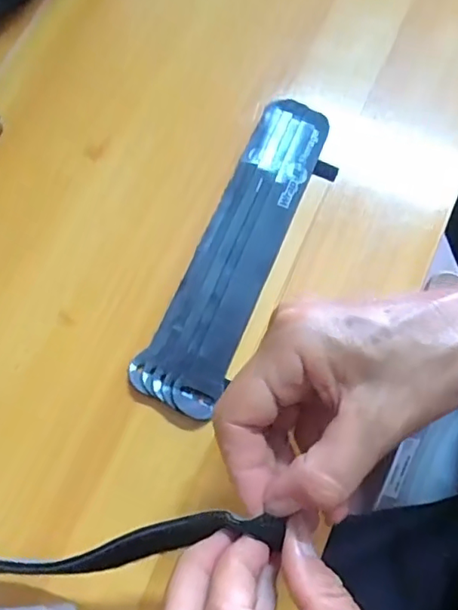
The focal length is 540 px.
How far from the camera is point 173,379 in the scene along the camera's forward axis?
297 millimetres

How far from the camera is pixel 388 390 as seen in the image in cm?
19.1

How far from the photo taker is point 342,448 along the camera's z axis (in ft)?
0.62

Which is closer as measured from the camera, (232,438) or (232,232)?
(232,438)

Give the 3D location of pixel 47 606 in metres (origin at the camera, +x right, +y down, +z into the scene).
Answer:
(-0.091, 0.152, 0.275)

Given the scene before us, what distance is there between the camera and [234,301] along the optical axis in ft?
1.04

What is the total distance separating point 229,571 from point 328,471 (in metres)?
0.05

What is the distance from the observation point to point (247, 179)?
1.084 feet

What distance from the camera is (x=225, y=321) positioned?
1.030 ft

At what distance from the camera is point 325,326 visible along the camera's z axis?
7.82 inches

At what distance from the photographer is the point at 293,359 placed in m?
0.20

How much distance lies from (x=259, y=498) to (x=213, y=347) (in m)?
0.12

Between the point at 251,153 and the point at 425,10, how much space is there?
0.566 feet

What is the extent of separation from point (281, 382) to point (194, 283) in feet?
0.42

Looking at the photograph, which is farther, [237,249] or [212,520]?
[237,249]

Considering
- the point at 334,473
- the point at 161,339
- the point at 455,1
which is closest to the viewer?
the point at 334,473

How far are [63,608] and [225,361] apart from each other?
149 mm

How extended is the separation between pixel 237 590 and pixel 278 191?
22.2cm

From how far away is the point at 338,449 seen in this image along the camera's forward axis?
0.623 feet

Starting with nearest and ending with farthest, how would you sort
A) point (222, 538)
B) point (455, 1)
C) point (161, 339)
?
point (222, 538) < point (161, 339) < point (455, 1)

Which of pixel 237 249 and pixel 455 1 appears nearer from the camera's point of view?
pixel 237 249

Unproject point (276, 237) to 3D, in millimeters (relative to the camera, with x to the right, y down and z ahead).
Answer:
(29, -40, 326)

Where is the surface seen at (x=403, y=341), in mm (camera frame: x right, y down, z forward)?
(63, 13, 194)
